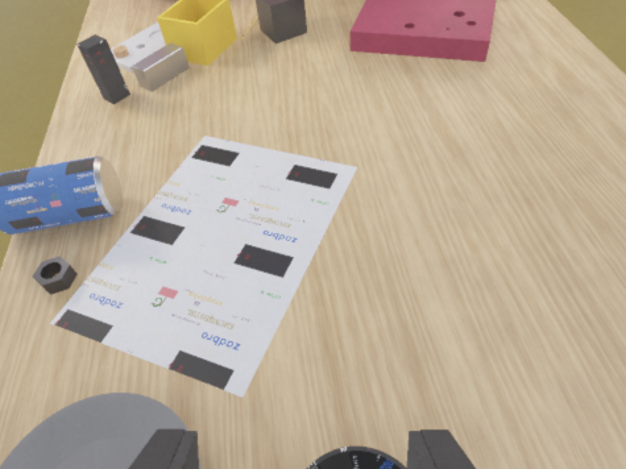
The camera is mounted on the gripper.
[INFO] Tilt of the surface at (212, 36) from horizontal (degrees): 90
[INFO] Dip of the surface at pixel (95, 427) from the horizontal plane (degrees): 26
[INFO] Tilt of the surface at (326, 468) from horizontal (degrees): 74
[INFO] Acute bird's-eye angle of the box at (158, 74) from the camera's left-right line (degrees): 52
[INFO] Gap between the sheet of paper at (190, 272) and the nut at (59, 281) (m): 0.009
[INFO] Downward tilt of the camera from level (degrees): 49
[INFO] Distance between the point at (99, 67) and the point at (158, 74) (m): 0.081
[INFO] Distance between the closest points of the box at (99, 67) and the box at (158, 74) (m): 0.021
